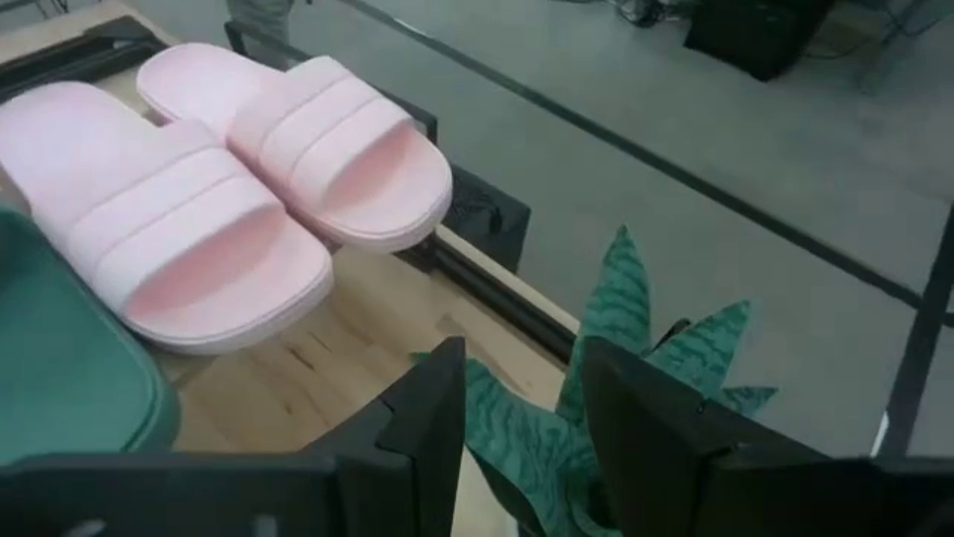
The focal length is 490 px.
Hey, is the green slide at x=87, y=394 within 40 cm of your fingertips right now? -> Yes.
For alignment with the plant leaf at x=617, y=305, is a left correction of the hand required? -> No.
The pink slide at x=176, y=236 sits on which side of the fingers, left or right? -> left
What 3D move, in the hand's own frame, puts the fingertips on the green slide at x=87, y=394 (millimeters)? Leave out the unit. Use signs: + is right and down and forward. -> [-174, 63, 73]
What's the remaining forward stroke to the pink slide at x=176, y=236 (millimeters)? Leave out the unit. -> 124
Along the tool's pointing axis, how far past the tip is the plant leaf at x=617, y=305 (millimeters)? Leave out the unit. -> 123
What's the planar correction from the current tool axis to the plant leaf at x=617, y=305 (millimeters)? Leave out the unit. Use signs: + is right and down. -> [58, 44]
